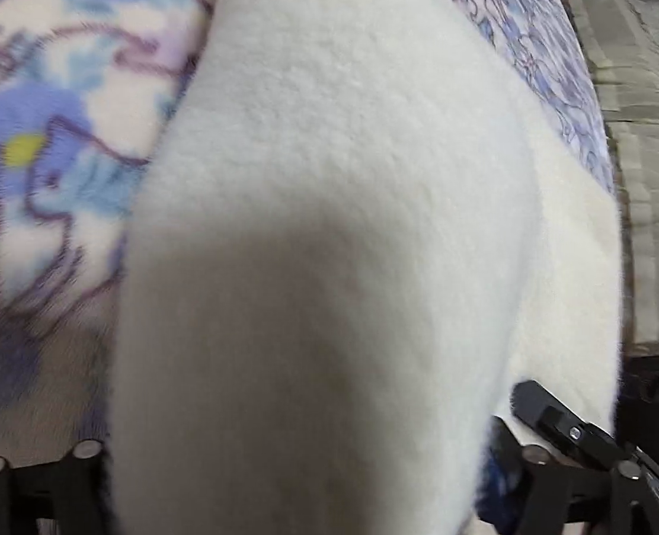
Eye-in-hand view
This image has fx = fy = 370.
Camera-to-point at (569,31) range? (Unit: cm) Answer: The distance between the camera and the point at (569,31) comes out to 44.6 cm.
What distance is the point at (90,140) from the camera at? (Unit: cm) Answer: The camera is separated from the point at (90,140) by 8.6 cm.
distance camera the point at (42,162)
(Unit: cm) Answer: The depth at the point at (42,162) is 7.7 cm.
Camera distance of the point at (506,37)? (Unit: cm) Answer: The z-distance from the camera to the point at (506,37) is 24.9 cm.
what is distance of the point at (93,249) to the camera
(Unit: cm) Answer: Along the camera's viewing axis, the point at (93,249) is 8.6 cm out.
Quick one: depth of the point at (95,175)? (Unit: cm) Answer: From the viewpoint of this photo, the point at (95,175) is 8.7 cm away.
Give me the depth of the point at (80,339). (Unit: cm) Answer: In camera coordinates, the point at (80,339) has a depth of 8.6 cm.
